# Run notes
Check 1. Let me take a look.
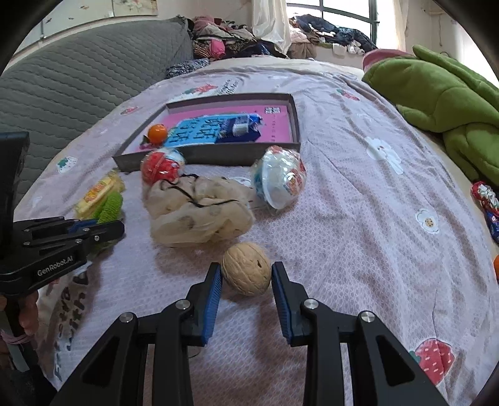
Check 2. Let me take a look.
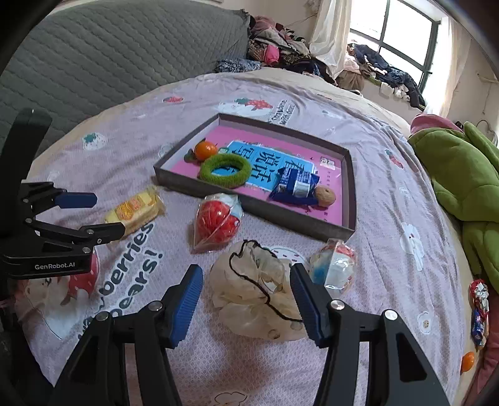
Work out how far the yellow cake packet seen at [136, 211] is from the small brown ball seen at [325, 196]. around 10.0 inches
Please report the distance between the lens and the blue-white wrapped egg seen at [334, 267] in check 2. around 6.3 inches
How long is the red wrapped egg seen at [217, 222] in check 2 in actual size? around 2.5 inches
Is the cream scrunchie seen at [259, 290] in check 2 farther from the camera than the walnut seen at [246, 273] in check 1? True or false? true
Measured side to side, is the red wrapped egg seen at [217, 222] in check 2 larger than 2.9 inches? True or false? false
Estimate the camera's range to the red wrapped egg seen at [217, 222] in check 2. around 7.3 inches
